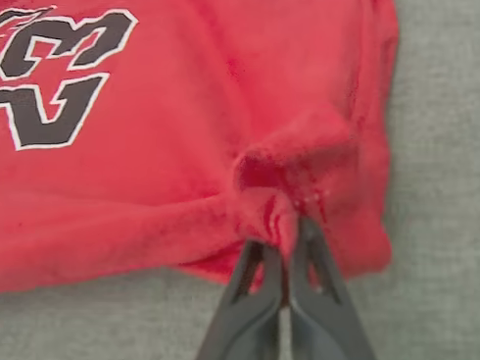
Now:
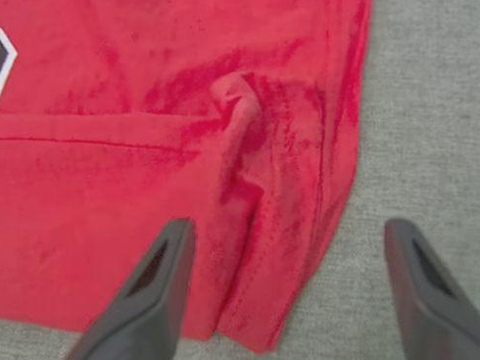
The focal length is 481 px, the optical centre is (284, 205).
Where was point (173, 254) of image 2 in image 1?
moved
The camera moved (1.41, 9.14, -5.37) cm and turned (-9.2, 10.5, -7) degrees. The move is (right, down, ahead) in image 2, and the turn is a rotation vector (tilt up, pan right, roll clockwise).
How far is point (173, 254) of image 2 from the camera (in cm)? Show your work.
In image 1: it moved, so can't triangulate
Depth ≈ 9.3 cm
